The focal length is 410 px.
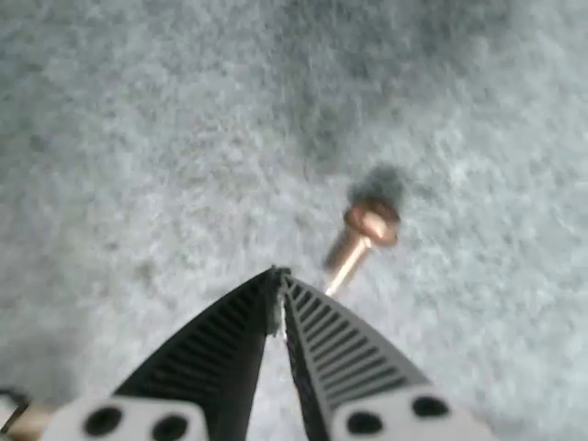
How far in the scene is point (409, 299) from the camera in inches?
6.41

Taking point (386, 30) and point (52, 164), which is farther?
point (52, 164)

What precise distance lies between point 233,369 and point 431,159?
0.294 ft

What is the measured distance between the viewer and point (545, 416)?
0.191 meters

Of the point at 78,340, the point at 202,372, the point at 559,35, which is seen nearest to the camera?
the point at 202,372

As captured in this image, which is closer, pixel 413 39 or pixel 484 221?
pixel 413 39

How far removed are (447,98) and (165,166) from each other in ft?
0.305

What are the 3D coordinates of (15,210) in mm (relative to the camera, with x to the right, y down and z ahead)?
(-102, -3, 151)

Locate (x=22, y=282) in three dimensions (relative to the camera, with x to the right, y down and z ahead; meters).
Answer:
(-0.109, 0.025, 0.166)

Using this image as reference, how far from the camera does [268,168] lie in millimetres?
139

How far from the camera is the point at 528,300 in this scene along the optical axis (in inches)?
6.34

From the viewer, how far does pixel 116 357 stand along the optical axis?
0.184 metres

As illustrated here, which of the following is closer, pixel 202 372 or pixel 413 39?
pixel 202 372

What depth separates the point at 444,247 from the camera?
15.1 centimetres

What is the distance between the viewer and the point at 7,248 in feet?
0.522

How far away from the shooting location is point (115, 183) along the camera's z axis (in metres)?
0.144

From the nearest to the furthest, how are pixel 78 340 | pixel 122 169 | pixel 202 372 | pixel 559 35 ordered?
pixel 202 372
pixel 559 35
pixel 122 169
pixel 78 340

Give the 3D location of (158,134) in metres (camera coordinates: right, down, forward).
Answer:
(-0.044, -0.027, 0.135)

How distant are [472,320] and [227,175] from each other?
11.2cm

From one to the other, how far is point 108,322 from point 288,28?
5.36 inches

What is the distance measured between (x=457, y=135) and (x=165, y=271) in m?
0.116

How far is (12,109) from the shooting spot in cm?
13.3
